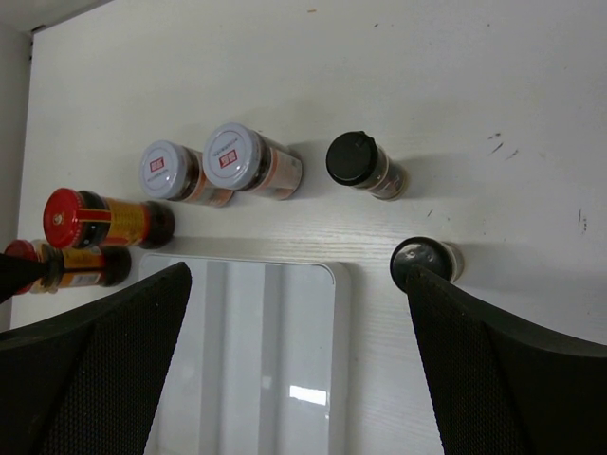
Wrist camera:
Input: Which is nearer to the camera, would you say: pixel [264, 313] or pixel [39, 417]?
Output: pixel [39, 417]
Input: Depth to pixel [207, 166], please. In centimeters, please. Round it.
Output: about 35 cm
Input: How far from the camera would you say pixel [357, 238] is? In centimeters, please. Round it.
Output: about 38 cm
Input: Looking at this photo, what's the depth of pixel [382, 231]? In centimeters, please. Round it.
Output: about 37 cm
Input: For the log: distance between pixel [207, 166] and pixel [264, 313]? In centimeters, please. Round it.
Output: about 17 cm
Input: Depth to pixel [306, 131], please. In centimeters, please. Round it.
Output: about 41 cm
Input: How far is pixel [162, 262] from me, looking through this camera? In centimeters, please. Round it.
Output: about 48 cm
